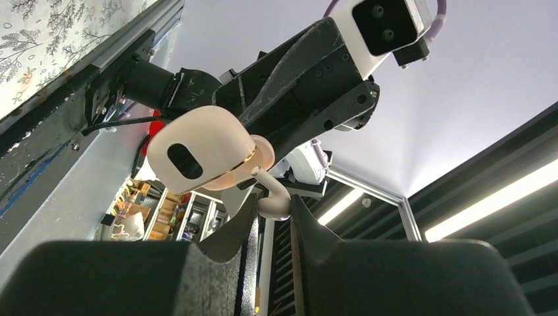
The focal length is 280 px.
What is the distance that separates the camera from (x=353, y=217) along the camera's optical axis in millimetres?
3386

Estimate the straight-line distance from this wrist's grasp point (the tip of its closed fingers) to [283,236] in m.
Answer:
5.18

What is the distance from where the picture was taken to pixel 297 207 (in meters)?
0.12

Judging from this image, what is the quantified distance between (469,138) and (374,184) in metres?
0.34

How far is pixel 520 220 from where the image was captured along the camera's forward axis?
5.741ft

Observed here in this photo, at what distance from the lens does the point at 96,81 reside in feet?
1.08

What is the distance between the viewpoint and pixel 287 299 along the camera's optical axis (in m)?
4.30

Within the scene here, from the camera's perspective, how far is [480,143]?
2.792ft

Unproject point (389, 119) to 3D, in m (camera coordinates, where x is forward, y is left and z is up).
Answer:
(0.816, -0.317, 0.120)

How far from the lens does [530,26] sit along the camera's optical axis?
0.60m

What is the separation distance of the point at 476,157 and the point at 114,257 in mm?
2623

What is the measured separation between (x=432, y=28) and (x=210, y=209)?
4.63 meters

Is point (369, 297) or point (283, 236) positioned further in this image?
point (283, 236)

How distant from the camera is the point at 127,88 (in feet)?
1.32

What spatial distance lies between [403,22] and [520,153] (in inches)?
89.87

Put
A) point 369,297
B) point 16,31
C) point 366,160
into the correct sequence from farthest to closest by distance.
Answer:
1. point 366,160
2. point 16,31
3. point 369,297

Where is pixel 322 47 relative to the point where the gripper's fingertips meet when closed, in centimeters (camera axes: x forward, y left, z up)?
(4.3, -3.1, 9.6)

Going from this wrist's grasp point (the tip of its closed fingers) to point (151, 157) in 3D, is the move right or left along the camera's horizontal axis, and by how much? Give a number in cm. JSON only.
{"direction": "left", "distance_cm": 5.9}

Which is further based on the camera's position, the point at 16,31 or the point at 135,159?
the point at 135,159

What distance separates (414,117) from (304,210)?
2.608ft

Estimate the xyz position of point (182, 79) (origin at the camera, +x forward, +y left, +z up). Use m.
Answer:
(0.418, 0.145, 0.121)

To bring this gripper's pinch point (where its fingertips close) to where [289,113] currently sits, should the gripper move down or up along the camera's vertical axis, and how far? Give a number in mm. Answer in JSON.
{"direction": "up", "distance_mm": 56}

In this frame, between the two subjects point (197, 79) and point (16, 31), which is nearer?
point (16, 31)

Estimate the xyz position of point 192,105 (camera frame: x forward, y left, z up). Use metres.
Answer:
(0.402, 0.125, 0.079)

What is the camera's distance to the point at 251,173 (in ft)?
0.48

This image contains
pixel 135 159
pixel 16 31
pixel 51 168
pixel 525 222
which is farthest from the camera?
pixel 525 222

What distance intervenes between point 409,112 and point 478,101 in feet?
0.56
